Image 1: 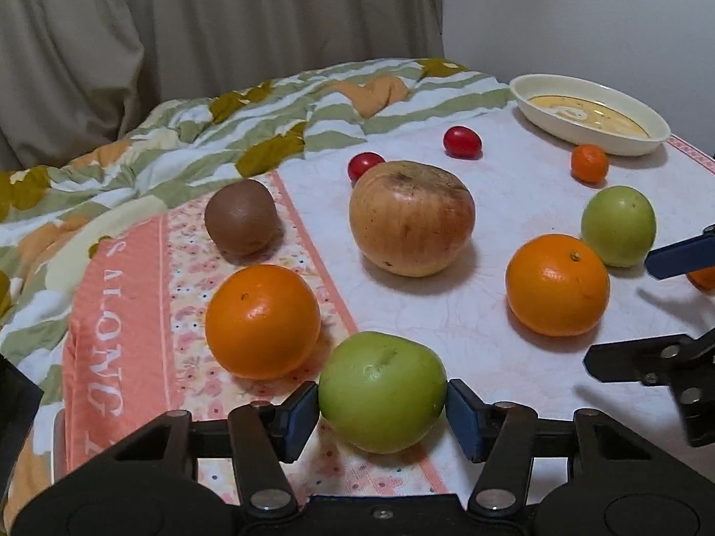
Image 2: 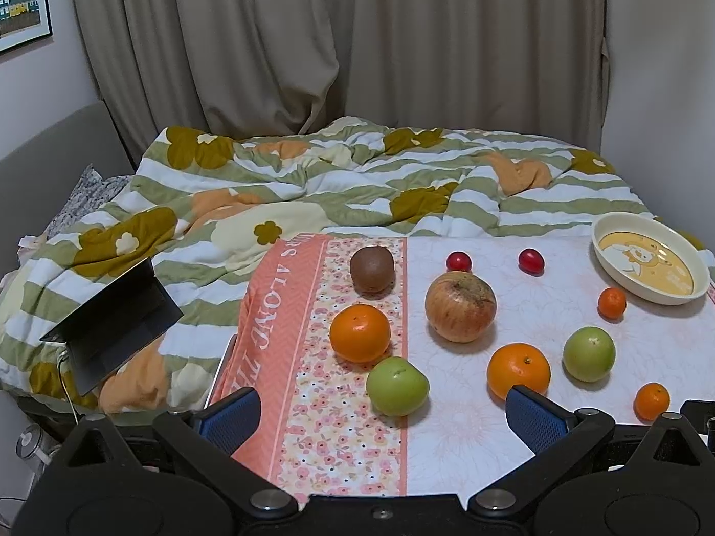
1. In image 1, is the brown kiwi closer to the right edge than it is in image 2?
no
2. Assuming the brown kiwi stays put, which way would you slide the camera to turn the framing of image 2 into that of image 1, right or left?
right
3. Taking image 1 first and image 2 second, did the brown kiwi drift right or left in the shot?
right
